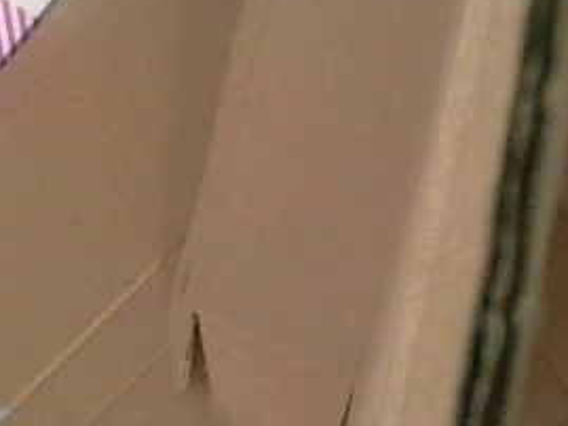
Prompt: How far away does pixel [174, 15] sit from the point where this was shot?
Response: The camera is separated from pixel [174, 15] by 513 mm.

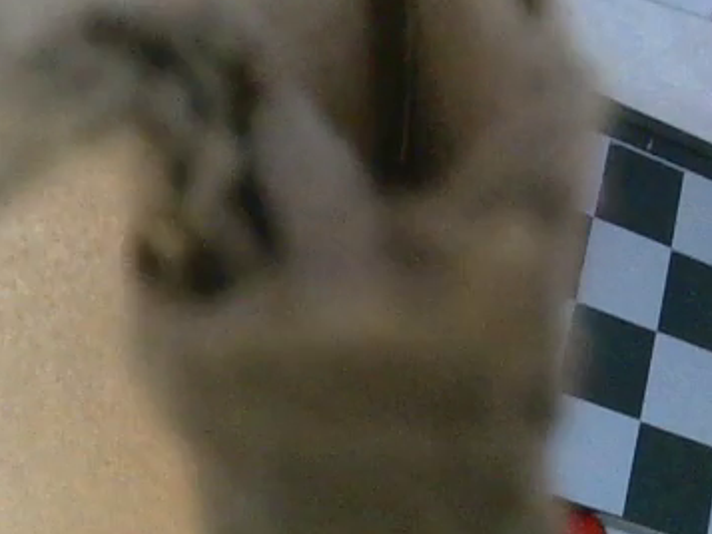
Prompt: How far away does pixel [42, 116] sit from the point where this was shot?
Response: The camera is separated from pixel [42, 116] by 195 mm.

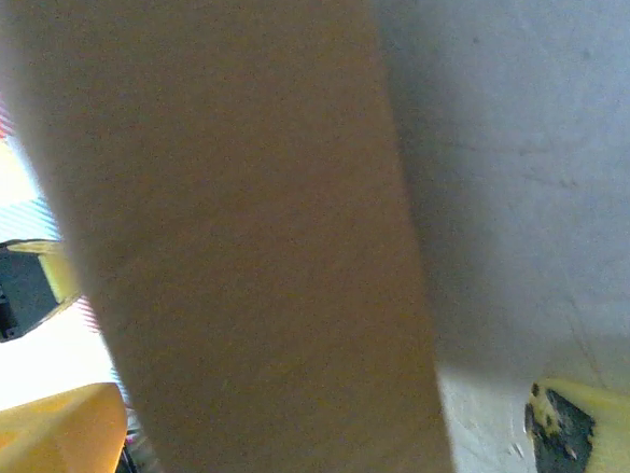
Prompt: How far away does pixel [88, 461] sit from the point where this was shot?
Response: The camera is separated from pixel [88, 461] by 80 mm.

